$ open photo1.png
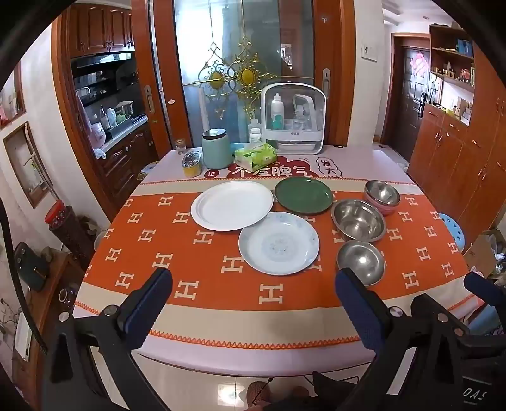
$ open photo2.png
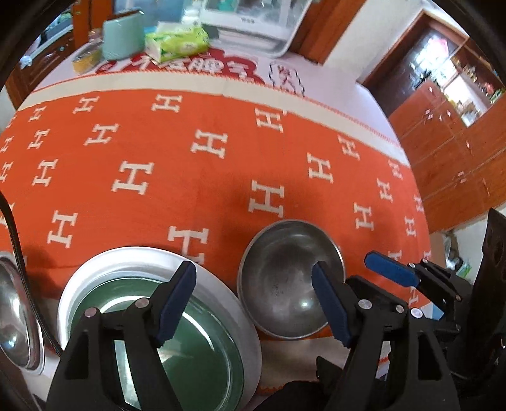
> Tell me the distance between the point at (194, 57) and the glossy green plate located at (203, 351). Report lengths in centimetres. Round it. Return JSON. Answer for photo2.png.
{"estimate_cm": 53}
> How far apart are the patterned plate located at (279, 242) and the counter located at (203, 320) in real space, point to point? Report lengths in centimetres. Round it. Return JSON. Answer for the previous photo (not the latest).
{"estimate_cm": 24}
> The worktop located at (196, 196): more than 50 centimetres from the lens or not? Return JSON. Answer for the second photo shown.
{"estimate": false}
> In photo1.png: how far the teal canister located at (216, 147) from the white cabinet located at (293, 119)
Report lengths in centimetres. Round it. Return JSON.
{"estimate_cm": 33}
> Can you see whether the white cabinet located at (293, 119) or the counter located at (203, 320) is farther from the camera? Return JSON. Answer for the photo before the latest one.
{"estimate": "white cabinet"}
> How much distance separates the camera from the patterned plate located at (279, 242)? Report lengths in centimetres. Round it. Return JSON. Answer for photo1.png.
{"estimate_cm": 44}
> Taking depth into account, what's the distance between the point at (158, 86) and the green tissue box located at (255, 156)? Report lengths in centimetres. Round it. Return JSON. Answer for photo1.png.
{"estimate_cm": 62}
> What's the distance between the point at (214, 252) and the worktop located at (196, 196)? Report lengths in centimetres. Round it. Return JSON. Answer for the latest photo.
{"estimate_cm": 7}
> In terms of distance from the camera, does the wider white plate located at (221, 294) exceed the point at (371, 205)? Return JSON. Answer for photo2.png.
{"estimate": false}
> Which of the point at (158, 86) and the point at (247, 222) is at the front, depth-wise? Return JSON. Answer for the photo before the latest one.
{"estimate": "point at (247, 222)"}
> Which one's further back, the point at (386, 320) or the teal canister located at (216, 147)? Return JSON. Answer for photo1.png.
{"estimate": "teal canister located at (216, 147)"}
